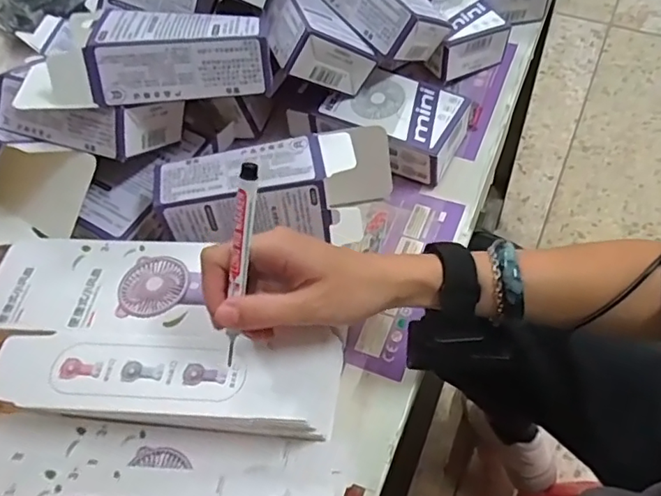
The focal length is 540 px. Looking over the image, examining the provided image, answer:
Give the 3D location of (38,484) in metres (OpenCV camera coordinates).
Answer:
(-0.191, 0.155, 0.384)

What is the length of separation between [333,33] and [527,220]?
918 millimetres

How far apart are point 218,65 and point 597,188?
44.59 inches

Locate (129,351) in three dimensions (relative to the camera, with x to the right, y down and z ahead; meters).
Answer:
(-0.136, 0.070, 0.387)

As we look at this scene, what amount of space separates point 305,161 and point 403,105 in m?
0.120

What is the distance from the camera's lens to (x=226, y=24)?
17.75 inches

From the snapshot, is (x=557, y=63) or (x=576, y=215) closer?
(x=576, y=215)

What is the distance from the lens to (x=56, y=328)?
15.96 inches

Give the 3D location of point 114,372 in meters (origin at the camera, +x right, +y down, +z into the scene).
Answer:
(-0.142, 0.082, 0.380)

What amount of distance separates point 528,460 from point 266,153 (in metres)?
0.690

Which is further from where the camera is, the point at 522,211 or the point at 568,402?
the point at 522,211

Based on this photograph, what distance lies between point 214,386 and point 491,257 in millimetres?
202

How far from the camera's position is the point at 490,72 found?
1.854 ft

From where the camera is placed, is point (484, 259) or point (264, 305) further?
point (484, 259)

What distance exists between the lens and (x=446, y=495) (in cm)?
102.5

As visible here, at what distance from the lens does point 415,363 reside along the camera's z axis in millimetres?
387

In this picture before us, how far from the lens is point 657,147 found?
1.317 meters

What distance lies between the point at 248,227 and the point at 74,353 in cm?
17.3

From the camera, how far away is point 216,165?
0.448 m

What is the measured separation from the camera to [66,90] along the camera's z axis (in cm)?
43.0

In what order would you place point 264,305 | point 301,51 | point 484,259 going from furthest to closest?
point 301,51
point 484,259
point 264,305

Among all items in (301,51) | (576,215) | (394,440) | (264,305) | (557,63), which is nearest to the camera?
(264,305)

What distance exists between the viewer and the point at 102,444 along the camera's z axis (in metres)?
0.407
